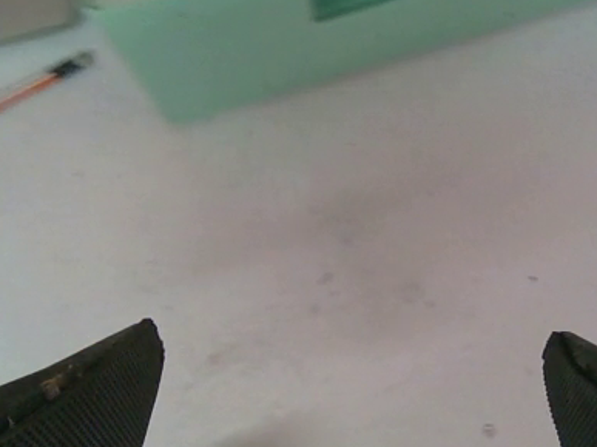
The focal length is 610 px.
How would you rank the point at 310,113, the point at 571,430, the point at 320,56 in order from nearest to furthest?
the point at 571,430, the point at 320,56, the point at 310,113

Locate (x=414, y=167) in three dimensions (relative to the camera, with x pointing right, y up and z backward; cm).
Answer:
(5.7, 2.7, -29.8)

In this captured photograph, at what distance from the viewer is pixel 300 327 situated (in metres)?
0.280

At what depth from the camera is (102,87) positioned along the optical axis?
13.09 inches

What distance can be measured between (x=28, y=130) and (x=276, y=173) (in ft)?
0.429

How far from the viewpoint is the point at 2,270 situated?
30.6 cm

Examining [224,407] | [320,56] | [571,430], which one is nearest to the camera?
[571,430]

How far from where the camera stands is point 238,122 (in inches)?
12.47

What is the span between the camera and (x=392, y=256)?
285 mm

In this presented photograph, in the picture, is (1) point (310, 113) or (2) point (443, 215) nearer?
(2) point (443, 215)

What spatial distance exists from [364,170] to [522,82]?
0.093 metres

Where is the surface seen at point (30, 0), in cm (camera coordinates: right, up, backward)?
(-14.0, 11.6, -34.4)

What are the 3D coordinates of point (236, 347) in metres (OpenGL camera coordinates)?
(-0.028, -0.057, -0.280)

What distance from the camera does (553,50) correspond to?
310 mm

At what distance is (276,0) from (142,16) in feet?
0.171

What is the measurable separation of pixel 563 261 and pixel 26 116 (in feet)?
0.912

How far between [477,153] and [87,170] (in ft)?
0.636

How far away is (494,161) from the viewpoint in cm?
29.4

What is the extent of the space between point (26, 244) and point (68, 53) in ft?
0.346

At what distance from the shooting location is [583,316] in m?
0.265

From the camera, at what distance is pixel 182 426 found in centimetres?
27.2

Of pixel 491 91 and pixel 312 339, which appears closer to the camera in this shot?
pixel 312 339

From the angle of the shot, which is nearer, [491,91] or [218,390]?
[218,390]
